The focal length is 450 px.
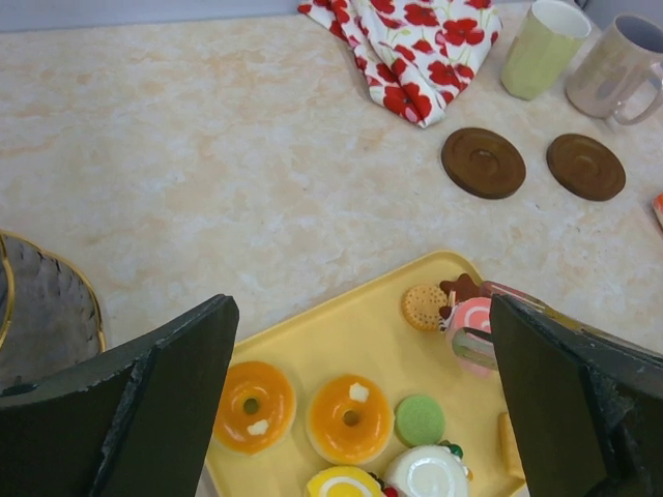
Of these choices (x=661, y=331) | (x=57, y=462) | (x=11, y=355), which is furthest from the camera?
(x=661, y=331)

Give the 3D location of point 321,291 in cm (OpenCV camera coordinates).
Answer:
(-0.9, 4.2, 43.9)

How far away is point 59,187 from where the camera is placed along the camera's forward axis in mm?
456

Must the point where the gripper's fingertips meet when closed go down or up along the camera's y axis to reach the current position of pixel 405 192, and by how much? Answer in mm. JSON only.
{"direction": "up", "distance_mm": 85}

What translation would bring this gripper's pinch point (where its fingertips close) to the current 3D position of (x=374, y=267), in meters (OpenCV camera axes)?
(0.035, 0.000, 0.312)

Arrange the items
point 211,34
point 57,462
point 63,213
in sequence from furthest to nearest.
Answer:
1. point 211,34
2. point 63,213
3. point 57,462

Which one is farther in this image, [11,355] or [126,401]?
[11,355]

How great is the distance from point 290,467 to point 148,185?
307 millimetres

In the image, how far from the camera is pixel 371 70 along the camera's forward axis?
0.583 metres

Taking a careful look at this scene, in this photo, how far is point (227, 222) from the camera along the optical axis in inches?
18.24

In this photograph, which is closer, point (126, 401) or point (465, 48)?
point (126, 401)

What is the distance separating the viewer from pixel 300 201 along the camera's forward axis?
1.607 ft

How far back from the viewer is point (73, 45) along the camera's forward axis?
1.829ft

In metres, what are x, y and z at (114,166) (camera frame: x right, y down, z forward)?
(-0.224, -0.086, 0.478)

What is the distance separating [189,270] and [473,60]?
1.629 ft

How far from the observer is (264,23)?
63.5 centimetres

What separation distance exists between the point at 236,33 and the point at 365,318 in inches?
17.14

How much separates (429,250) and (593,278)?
0.198 meters

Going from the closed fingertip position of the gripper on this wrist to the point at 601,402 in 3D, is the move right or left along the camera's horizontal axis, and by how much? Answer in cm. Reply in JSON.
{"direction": "right", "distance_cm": 4.0}

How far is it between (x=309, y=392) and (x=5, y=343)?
0.245 metres

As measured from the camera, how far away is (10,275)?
0.261 m

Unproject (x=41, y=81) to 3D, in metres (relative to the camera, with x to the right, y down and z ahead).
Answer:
(-0.326, -0.189, 0.523)

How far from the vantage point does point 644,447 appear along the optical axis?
0.067 meters

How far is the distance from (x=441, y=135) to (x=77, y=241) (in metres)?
0.431

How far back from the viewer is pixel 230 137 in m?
0.521

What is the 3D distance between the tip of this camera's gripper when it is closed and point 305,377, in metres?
0.262

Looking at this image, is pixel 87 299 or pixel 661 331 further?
pixel 661 331
